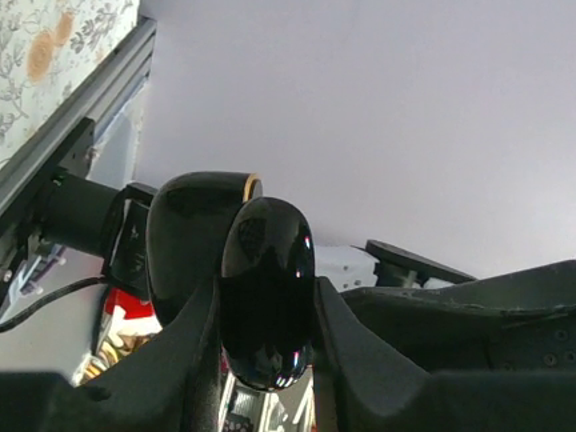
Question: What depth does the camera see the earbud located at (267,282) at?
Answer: 13 cm.

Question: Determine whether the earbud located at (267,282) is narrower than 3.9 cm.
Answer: Yes.

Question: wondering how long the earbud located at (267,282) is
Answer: 4 cm.

